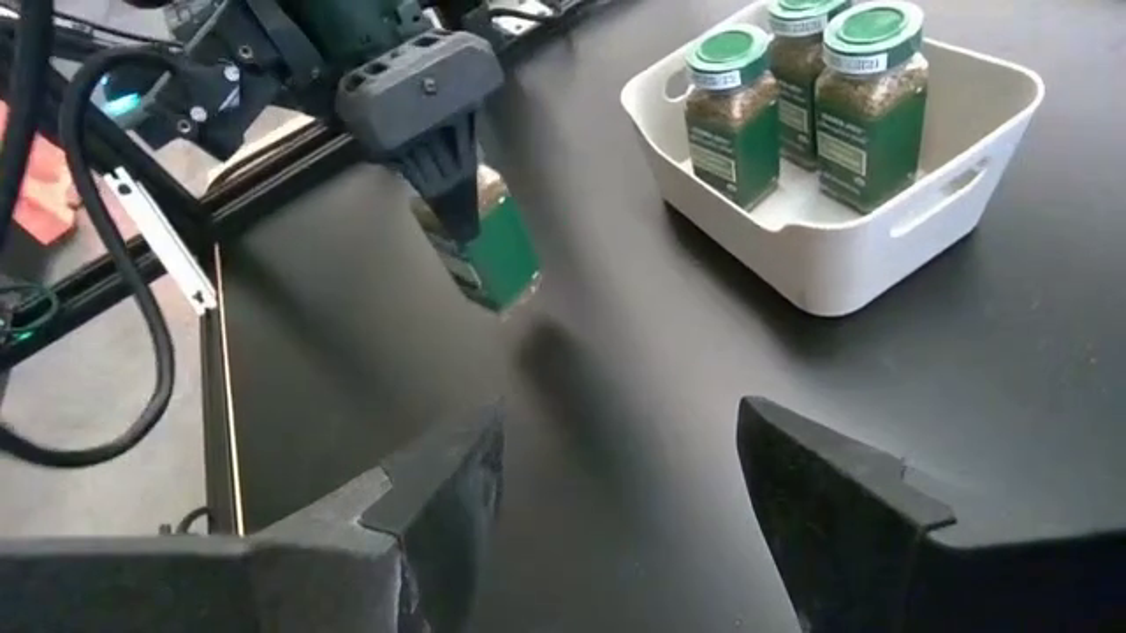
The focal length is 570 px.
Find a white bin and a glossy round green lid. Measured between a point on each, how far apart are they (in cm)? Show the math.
White bin: pixel (831, 254), depth ≈ 27.2 cm
Glossy round green lid: pixel (729, 53), depth ≈ 31.2 cm
Difference in the image plane ≈ 12.1 cm
Depth difference = 31.2 - 27.2 = 4.0 cm
Total distance = √(difference in the image plane² + depth difference²) = √(12.1² + 4.0²) = 12.7 cm
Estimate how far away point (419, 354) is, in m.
0.422
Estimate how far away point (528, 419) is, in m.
0.354
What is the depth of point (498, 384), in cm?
38.0
